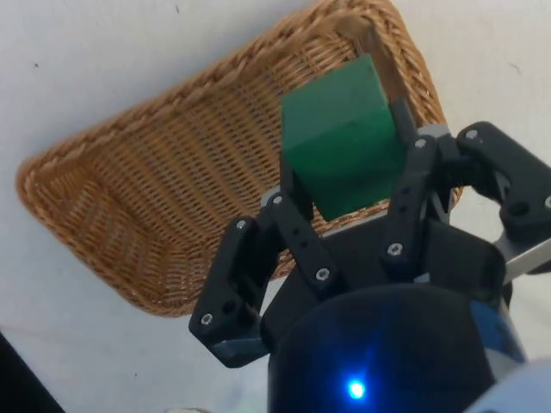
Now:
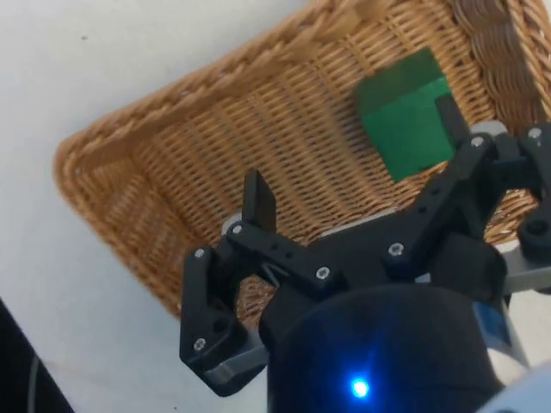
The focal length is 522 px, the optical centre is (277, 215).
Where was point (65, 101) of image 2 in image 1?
[19, 118]
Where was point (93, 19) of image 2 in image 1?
[42, 48]
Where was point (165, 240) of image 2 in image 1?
[118, 236]
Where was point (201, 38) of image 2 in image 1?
[142, 64]
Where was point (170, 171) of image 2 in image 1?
[119, 177]
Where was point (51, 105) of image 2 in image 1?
[6, 121]
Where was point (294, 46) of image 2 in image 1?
[222, 84]
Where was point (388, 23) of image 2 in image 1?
[302, 56]
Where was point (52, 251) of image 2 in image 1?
[13, 246]
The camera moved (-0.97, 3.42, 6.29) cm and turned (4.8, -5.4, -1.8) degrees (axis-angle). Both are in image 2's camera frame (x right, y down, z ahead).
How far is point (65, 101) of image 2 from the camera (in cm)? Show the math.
Match in image 1: (19, 118)
Lens distortion: small
With the camera's turn undone = (19, 118) rotated by (-4.8, 5.4, 1.8) degrees = (83, 159)
Shift in y = 159 - 101 = 58 px
Pixels from centre = 159 - 215 = -56 px
Depth = (focal length · move down - pixels from centre · move ahead) / shift = (522 · 3.42 - (-56) · 6.29) / 58 = (1785.24 - (-352.24)) / 58 = 2137.48 / 58 = 36.9 cm
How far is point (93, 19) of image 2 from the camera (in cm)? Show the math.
Match in image 1: (42, 48)
Lens distortion: small
With the camera's turn undone = (42, 48) rotated by (-4.8, 5.4, 1.8) degrees = (108, 94)
Shift in y = 94 - 19 = 75 px
Pixels from centre = 94 - 215 = -121 px
Depth = (focal length · move down - pixels from centre · move ahead) / shift = (522 · 3.42 - (-121) · 6.29) / 75 = (1785.24 - (-761.09)) / 75 = 2546.33 / 75 = 34.0 cm
